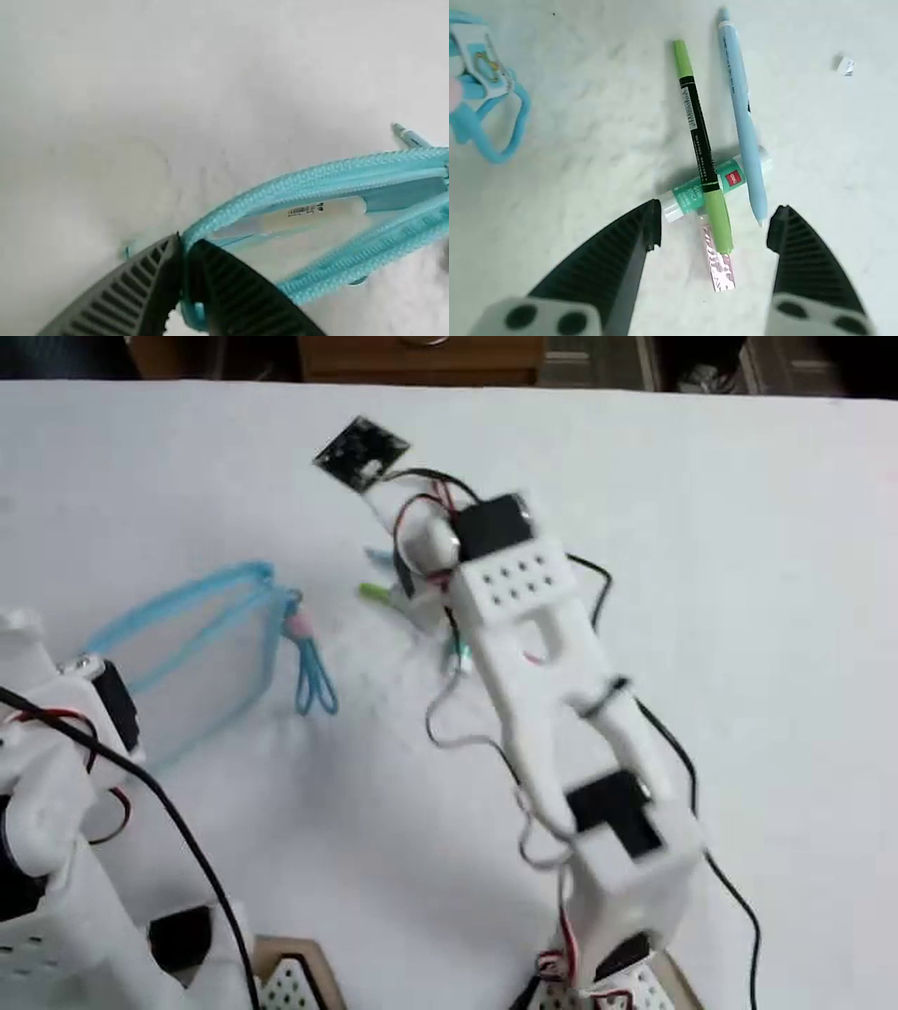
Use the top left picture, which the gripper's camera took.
pixel column 416, row 30 distance from lens - 16.4 inches
pixel column 96, row 9 depth value - 16.3 inches
est. distance pixel column 83, row 154 to pixel column 157, row 89 - 3.5 inches
pixel column 388, row 269/pixel column 241, row 23 closer to camera - pixel column 388, row 269
